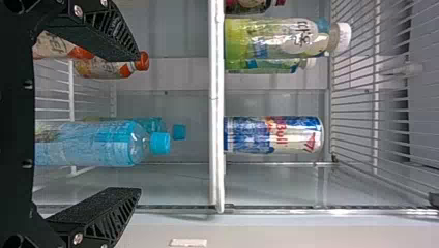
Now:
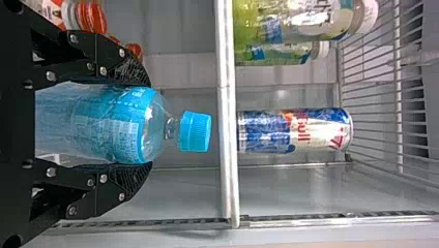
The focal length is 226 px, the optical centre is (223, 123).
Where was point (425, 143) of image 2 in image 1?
[407, 151]
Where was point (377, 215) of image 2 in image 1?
[340, 208]
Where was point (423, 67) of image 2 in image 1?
[409, 79]
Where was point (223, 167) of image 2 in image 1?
[211, 164]
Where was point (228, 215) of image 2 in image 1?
[214, 203]
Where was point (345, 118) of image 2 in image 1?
[317, 126]
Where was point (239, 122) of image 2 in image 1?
[228, 126]
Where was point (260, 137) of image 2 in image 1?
[245, 140]
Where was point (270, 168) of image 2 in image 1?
[262, 166]
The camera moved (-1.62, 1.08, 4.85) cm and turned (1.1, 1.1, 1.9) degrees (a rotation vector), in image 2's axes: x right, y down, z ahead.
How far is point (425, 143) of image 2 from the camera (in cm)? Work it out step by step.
Match in image 1: (407, 151)
Lens distortion: small
Corrected for the turn = (407, 151) rotated by (-1.1, -1.1, -1.9) degrees = (401, 149)
Shift in x = 401 − 425 = -24 px
Pixels from centre = 401 − 223 = 178 px
Depth = (focal length × move right − pixels from centre × move ahead) / shift = (226 × (-1.62) − 178 × 4.85) / (-24) = (-366.12 − 863.3) / (-24) = -1229.42 / (-24) = 51.2 cm
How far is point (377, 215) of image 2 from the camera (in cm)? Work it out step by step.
Match in image 1: (340, 208)
Lens distortion: small
Corrected for the turn = (340, 208) rotated by (-1.1, -1.1, -1.9) degrees = (338, 208)
Shift in x = 338 − 377 = -39 px
Pixels from centre = 338 − 223 = 115 px
Depth = (focal length × move right − pixels from centre × move ahead) / shift = (226 × (-1.62) − 115 × 4.85) / (-39) = (-366.12 − 557.75) / (-39) = -923.87 / (-39) = 23.7 cm
